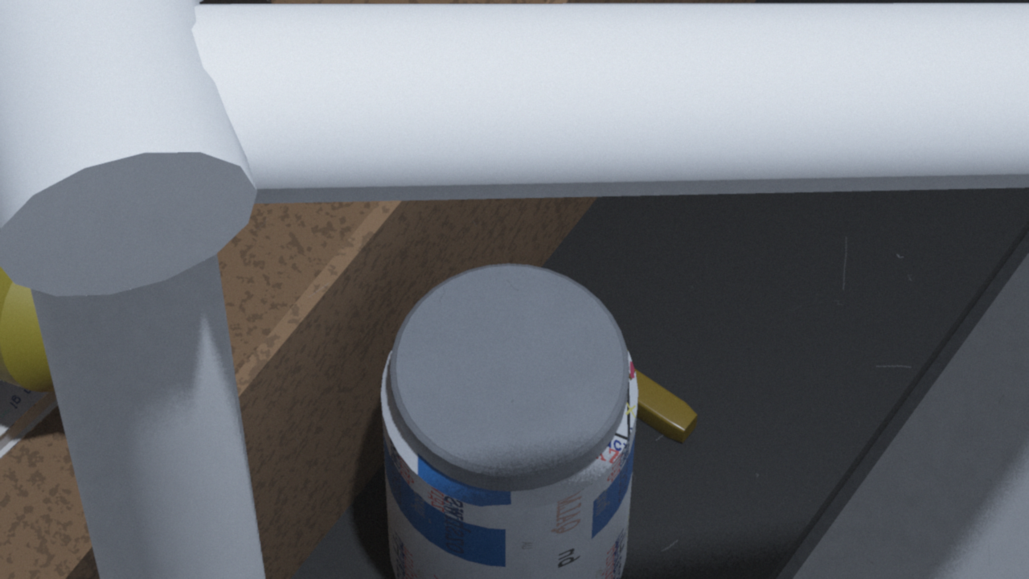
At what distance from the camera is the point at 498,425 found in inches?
50.71

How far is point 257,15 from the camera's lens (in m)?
0.898

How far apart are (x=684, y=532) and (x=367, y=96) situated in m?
0.556

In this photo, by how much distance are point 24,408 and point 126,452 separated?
43.2cm

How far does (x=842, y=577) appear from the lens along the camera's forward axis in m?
2.230

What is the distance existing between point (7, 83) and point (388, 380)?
1.497 ft

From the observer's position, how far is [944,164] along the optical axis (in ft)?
3.149

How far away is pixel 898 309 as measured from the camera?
4.826 ft

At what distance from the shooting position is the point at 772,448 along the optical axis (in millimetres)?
1444

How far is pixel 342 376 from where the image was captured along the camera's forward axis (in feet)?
4.407

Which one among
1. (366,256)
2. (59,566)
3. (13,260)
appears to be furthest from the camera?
(59,566)

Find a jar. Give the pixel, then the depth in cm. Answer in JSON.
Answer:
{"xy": [509, 431], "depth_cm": 128.7}

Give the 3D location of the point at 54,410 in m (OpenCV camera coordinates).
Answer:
(-0.168, 0.044, 1.446)

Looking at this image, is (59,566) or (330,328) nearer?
(330,328)

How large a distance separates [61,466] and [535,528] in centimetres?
21.2

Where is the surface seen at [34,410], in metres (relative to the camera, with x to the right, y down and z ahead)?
(-0.174, 0.044, 1.439)

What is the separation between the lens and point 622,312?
147.0 cm

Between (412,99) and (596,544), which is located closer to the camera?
(412,99)
